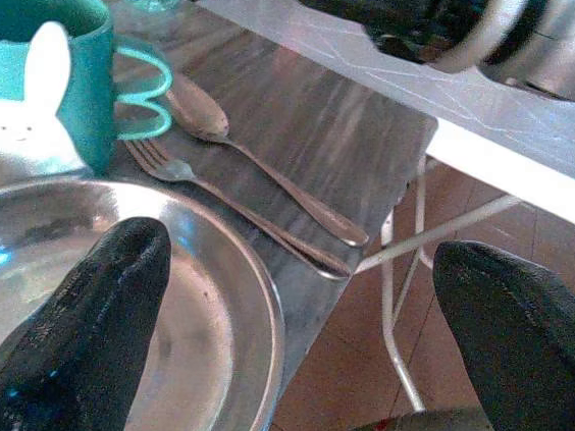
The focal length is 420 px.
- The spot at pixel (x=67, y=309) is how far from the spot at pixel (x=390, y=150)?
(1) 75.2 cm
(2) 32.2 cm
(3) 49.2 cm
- 2
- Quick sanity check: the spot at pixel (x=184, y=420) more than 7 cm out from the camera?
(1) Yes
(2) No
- 1
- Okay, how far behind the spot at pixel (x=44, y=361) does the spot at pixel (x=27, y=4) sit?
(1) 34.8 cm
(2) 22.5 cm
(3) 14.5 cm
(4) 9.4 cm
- 3
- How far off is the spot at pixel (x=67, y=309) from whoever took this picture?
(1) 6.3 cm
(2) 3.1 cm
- 1
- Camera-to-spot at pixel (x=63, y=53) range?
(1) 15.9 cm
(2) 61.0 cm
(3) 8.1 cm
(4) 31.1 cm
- 1
